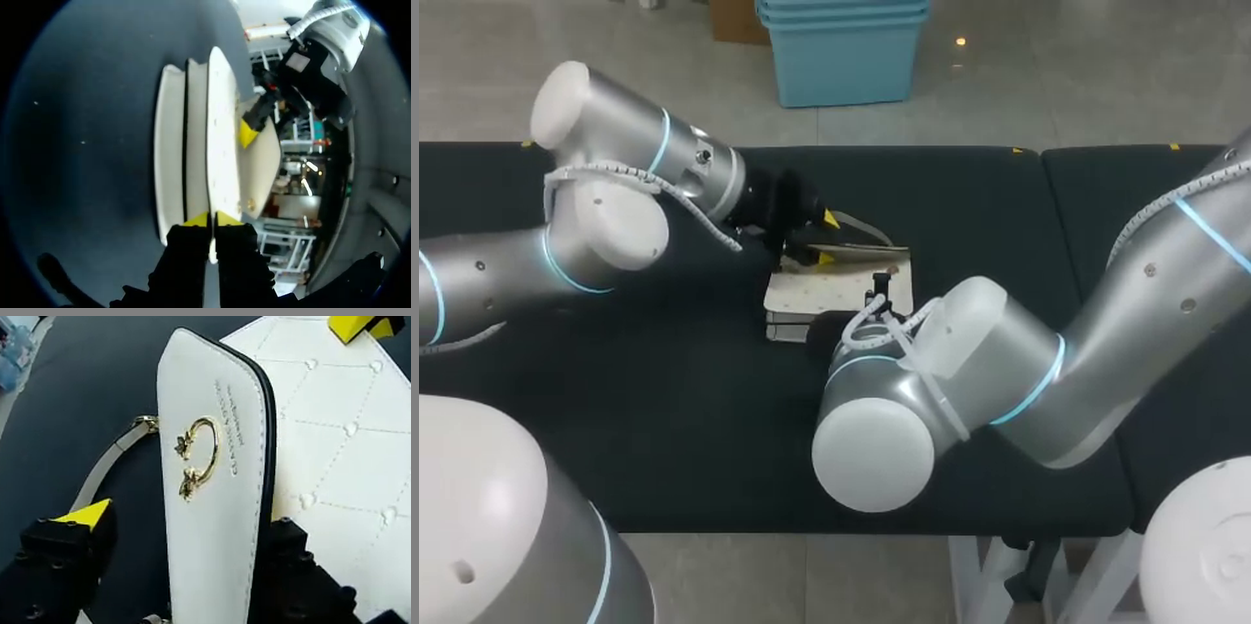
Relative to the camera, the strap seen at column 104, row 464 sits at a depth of 210 mm.
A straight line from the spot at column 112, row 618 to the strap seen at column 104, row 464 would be 135 mm long.
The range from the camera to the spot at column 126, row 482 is 197 mm.
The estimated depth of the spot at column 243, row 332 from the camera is 152 mm.
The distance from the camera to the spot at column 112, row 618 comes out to 149 mm.
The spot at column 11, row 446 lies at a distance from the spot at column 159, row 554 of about 290 mm.
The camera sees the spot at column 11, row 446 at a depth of 282 mm.
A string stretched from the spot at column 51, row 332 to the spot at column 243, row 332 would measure 551 mm.
